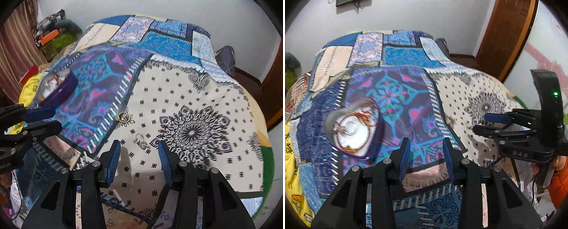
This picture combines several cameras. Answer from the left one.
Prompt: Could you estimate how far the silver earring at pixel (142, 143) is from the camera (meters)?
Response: Around 0.139 meters.

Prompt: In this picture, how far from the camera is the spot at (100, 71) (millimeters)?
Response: Somewhere near 187 millimeters.

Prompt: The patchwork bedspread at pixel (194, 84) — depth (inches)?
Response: The patchwork bedspread at pixel (194, 84) sits about 6.4 inches away.

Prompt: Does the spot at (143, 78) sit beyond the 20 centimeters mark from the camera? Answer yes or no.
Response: no

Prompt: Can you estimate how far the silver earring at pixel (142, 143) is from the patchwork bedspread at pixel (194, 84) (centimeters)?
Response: Best guess: 12.9 centimeters.

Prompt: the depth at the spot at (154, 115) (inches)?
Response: Close to 6.2 inches.

